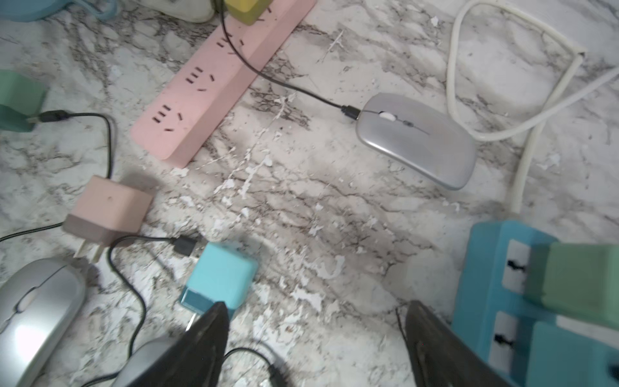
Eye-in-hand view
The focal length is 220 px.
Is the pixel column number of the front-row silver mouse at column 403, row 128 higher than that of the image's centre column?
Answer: Yes
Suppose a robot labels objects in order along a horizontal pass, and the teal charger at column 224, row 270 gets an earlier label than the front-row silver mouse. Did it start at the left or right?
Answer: Left
